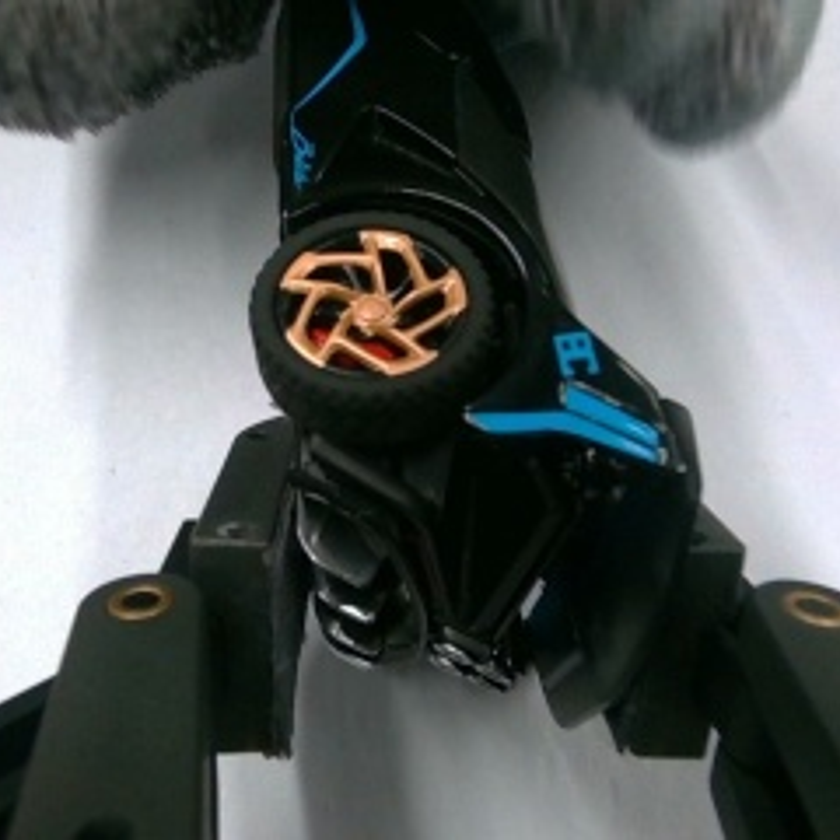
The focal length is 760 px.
width (the gold-rimmed wheel near column 376, row 295) ... 20 mm
the gold-rimmed wheel near column 376, row 295 distance from lens ... 61 mm
